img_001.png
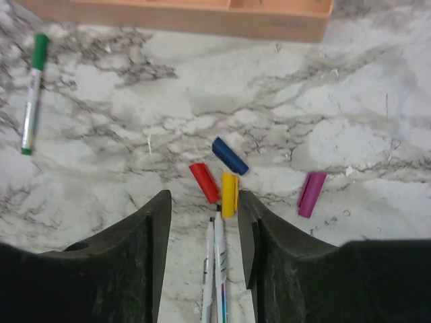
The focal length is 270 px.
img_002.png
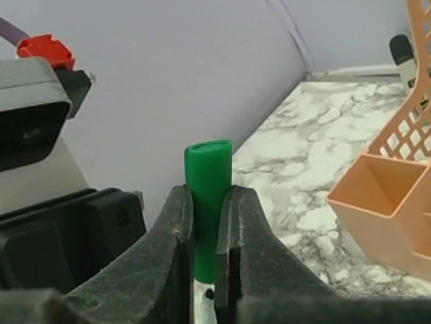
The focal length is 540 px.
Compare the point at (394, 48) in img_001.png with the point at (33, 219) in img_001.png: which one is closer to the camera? The point at (394, 48) in img_001.png is closest.
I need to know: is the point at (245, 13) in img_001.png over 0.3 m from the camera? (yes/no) No
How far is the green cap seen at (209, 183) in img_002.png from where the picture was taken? The depth is 0.136 m.
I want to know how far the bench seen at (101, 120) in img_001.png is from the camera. 0.288 m from the camera.
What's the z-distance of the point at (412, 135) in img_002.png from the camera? The depth is 0.574 m.
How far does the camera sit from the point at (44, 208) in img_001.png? 0.298 m.
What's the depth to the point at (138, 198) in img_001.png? I'd estimate 0.274 m.
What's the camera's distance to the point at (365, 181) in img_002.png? Its depth is about 0.535 m.
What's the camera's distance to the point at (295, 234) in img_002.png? Its depth is about 0.646 m.
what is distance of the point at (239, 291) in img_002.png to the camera Somewhere near 0.079 m.
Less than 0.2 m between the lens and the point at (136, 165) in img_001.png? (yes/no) No
